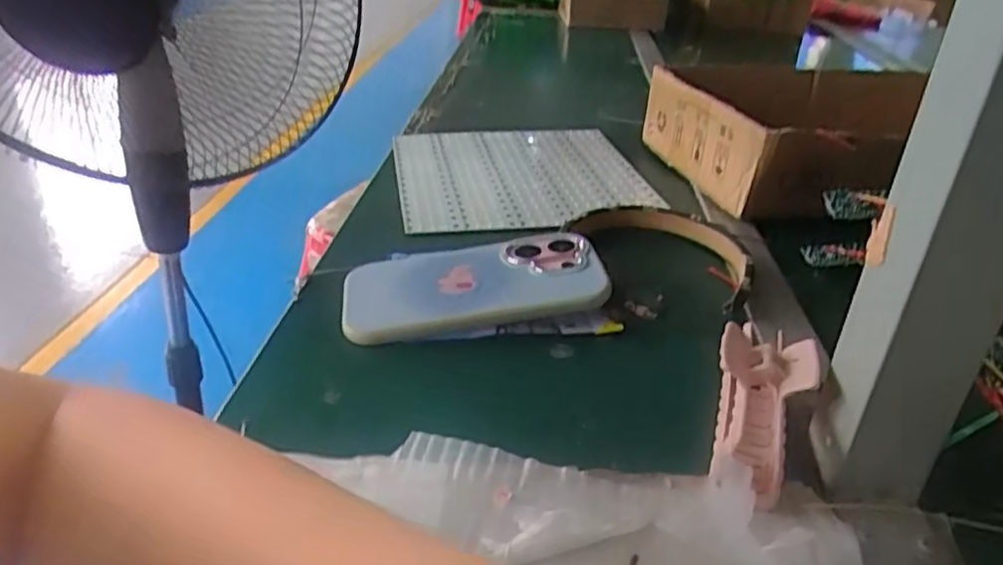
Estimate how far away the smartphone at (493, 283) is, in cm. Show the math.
Edges: (341, 312), (603, 264)
Real size across the line of sight ≈ 17.4 cm
Apparent size = sqrt((603 - 341)^2 + (312 - 264)^2) = 266 px
Focal length ≈ 710 px
Distance = focal length * real size / apparent size = 710 * 17.4 / 266 = 46.4 cm
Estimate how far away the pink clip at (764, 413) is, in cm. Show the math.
Edges: (800, 340), (765, 510)
Real size across the line of sight ≈ 8.3 cm
Apparent size = sqrt((800 - 765)^2 + (510 - 340)^2) = 174 px
Distance = focal length * real size / apparent size = 710 * 8.3 / 174 = 33.9 cm
